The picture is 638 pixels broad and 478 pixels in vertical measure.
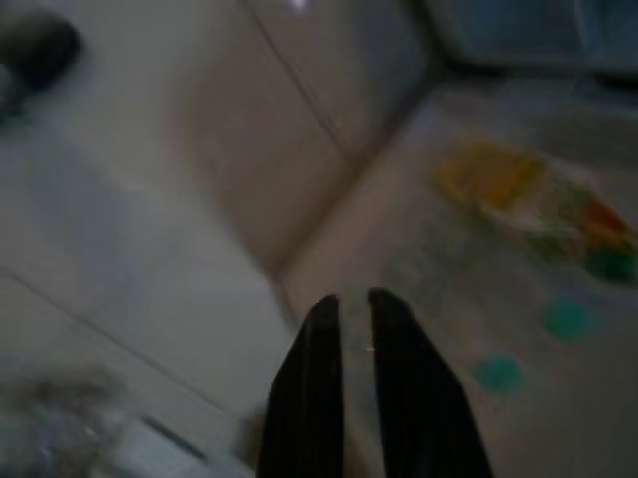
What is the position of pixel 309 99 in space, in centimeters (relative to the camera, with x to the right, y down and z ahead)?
(-1.8, -22.9, 69.0)

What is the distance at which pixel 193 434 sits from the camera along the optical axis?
0.874 m

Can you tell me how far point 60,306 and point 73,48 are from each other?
420 millimetres

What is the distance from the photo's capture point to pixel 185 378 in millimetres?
821

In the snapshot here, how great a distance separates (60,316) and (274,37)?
0.595m

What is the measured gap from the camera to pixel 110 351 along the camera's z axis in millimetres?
748

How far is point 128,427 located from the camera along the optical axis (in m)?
0.812

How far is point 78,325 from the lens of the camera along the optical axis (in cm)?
71.4

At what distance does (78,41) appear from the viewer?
1.803 feet

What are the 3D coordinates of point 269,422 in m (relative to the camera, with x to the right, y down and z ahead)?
(-0.009, 0.033, 0.070)

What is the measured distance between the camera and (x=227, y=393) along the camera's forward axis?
0.841 m

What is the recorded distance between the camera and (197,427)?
34.31 inches

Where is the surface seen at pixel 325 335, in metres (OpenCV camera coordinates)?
(0.001, 0.022, 0.086)

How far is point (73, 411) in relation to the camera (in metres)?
0.760
